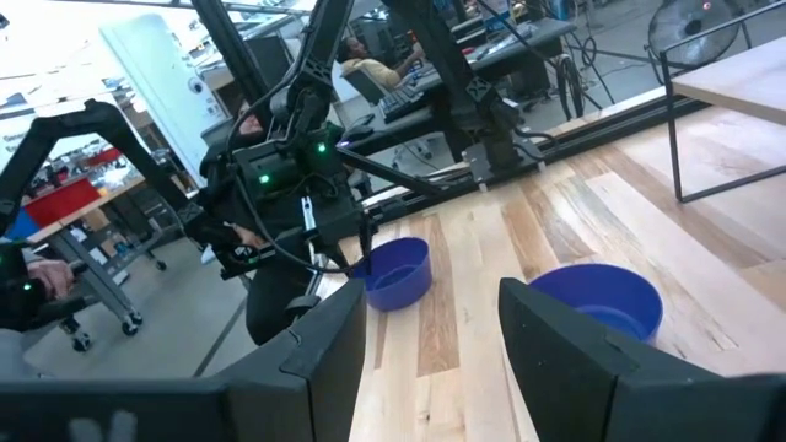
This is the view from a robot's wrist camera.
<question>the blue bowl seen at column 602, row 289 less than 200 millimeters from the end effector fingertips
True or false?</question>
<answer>False</answer>
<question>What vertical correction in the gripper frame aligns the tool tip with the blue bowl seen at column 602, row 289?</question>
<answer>Down by 129 millimeters</answer>
